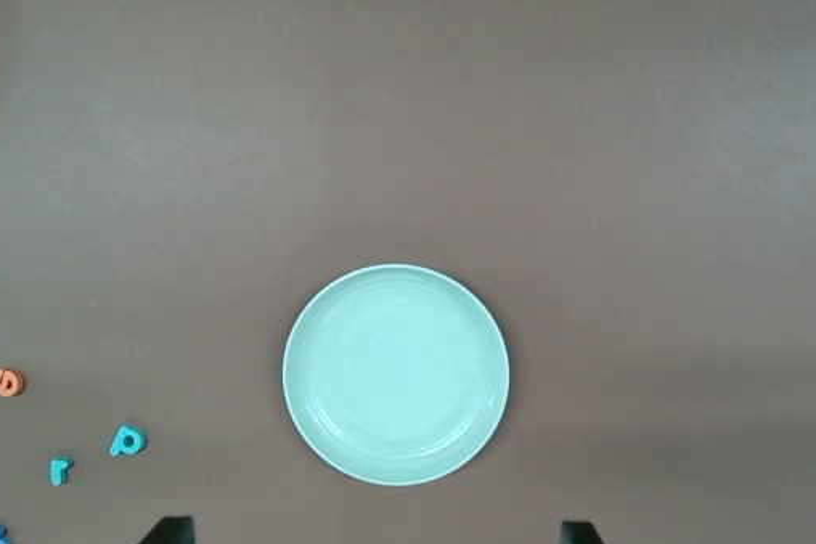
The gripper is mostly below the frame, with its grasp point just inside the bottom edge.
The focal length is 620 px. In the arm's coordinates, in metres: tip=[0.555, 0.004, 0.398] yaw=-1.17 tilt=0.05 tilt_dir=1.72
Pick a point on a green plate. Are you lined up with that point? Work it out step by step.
Green plate: at (397, 369)
Going straight down, the gripper lands at: (429, 330)
Offset right in the picture ≈ -0.029 m
Offset up in the picture ≈ -0.035 m
Picture right, in the arm's axes = (cos(yaw), sin(yaw)) = (cos(-1.17), sin(-1.17)) = (0.390, -0.921)
Picture up, in the arm's axes = (-sin(yaw), cos(yaw)) = (0.921, 0.390)
Move = offset right * picture right + offset up * picture up = -0.029 * (0.390, -0.921) + (-0.035) * (0.921, 0.390) = (-0.044, 0.013) m
Goal = tip + move = (0.555, 0.004) + (-0.044, 0.013) = (0.511, 0.017) m
Distance to move = sqrt((-0.044)^2 + 0.013^2) = 0.046 m
Lined up (within 0.02 m)? 0.046 >= 0.02, so no
